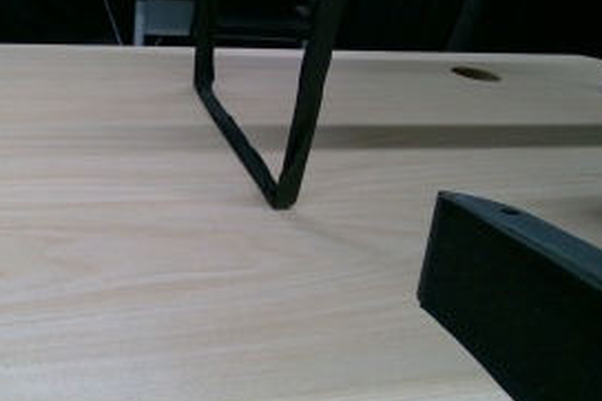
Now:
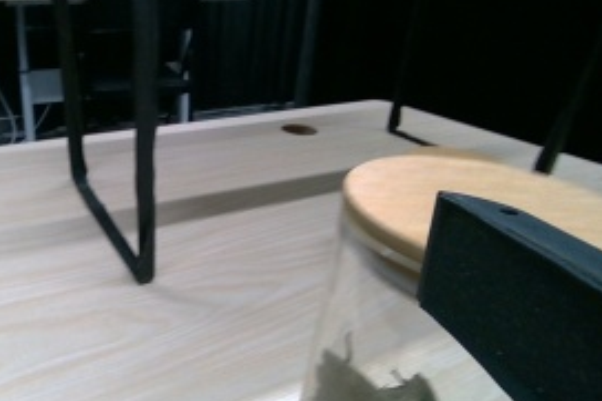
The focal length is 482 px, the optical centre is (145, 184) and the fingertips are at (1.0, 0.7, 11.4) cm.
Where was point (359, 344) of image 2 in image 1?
out of view
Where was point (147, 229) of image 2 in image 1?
[296, 150]
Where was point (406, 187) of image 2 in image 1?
out of view
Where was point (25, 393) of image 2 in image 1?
[123, 308]
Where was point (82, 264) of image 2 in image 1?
[203, 175]
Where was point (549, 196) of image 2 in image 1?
out of view
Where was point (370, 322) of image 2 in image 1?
out of view
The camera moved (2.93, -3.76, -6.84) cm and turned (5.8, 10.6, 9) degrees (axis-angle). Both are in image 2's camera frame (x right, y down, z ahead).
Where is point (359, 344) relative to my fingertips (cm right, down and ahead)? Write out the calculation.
In image 1: out of view, so can't triangulate
Depth ≈ 12.5 cm
Right of the camera = (x − centre x) × depth ÷ focal length = (359 − 145) × 12.5 ÷ 482 = 5.5 cm
Down from the camera = (y − centre y) × depth ÷ focal length = (344 − 184) × 12.5 ÷ 482 = 4.1 cm
Offset = (right, down, depth) − fingertips = (5.5, 4.1, 12.5) − (1.0, 0.7, 11.4) = (4.5, 3.4, 1.1) cm
Between the fingers? no
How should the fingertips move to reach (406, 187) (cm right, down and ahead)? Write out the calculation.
In image 1: out of view, so can't triangulate
Depth ≈ 13.0 cm
Right of the camera = (x − centre x) × depth ÷ focal length = (406 − 145) × 13.0 ÷ 482 = 7.0 cm
Down from the camera = (y − centre y) × depth ÷ focal length = (187 − 184) × 13.0 ÷ 482 = 0.1 cm
Offset = (right, down, depth) − fingertips = (7.0, 0.1, 13.0) − (1.0, 0.7, 11.4) = (6.0, -0.6, 1.6) cm
Between the fingers? no
